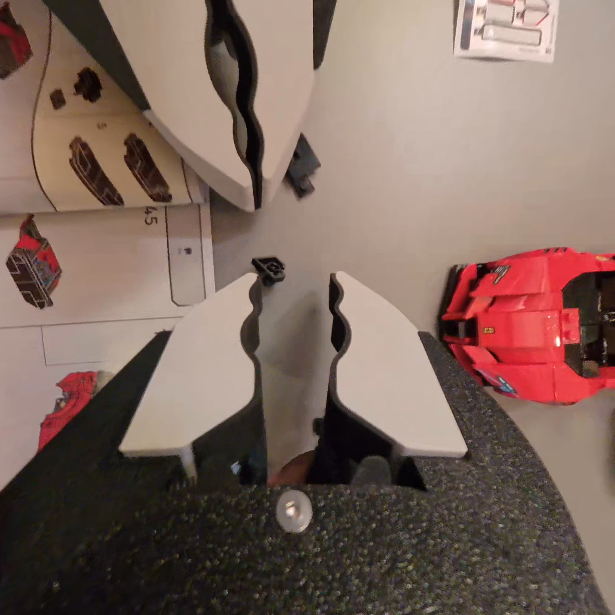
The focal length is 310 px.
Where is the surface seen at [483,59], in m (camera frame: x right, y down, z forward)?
(0.090, -0.128, 0.158)

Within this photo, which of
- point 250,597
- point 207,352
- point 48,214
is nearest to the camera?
point 250,597

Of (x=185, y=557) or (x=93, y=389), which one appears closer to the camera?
(x=185, y=557)

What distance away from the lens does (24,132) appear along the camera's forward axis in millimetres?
125

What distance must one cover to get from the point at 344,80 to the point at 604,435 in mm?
233

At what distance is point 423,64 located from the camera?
157 mm

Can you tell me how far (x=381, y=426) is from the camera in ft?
0.225

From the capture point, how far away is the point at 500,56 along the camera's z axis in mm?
158

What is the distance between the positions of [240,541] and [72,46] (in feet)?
0.670

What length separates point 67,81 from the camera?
131 millimetres

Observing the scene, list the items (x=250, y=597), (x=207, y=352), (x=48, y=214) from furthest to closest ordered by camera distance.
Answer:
1. (x=48, y=214)
2. (x=207, y=352)
3. (x=250, y=597)

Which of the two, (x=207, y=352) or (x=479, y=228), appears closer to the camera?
(x=207, y=352)

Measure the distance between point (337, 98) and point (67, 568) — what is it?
0.617 feet

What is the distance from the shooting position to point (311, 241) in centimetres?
15.9

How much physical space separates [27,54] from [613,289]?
0.304 m

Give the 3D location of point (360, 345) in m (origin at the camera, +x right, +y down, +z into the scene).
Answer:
(0.015, 0.011, 0.089)

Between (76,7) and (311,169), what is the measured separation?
9.9 cm

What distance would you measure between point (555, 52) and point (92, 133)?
0.754 ft

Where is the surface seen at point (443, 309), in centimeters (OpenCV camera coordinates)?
(7.1, 0.0, 16.4)

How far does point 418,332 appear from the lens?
9.5 cm

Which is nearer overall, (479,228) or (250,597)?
(250,597)

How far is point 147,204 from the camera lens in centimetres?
14.0

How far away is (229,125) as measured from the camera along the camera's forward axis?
0.104 meters
